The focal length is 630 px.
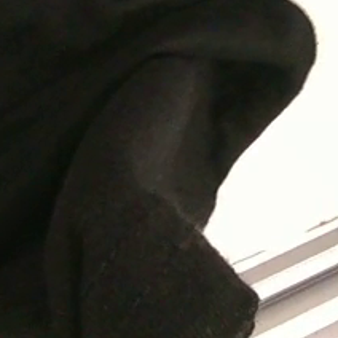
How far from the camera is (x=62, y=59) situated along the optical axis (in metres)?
0.194

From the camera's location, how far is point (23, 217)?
0.194 meters

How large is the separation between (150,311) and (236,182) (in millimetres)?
142

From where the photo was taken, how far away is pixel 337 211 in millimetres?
256

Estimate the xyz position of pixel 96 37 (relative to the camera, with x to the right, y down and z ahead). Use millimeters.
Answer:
(-23, -41, 194)

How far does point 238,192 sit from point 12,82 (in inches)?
3.73

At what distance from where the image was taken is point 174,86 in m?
0.187

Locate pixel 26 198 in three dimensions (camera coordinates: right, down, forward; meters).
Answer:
(-0.045, 0.009, 0.193)

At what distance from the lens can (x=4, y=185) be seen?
192 mm

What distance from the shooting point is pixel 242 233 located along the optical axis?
9.57 inches

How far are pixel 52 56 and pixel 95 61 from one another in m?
0.014

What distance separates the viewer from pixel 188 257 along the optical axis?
110 mm

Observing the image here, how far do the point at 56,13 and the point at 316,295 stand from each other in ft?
0.504

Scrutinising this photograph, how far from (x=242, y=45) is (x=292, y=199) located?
7.5 cm

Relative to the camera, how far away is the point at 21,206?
193mm

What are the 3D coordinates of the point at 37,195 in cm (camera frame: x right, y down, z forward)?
(-4.1, 0.8, 19.3)

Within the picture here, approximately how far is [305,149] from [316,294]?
0.198ft

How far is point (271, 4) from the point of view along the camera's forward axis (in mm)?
204
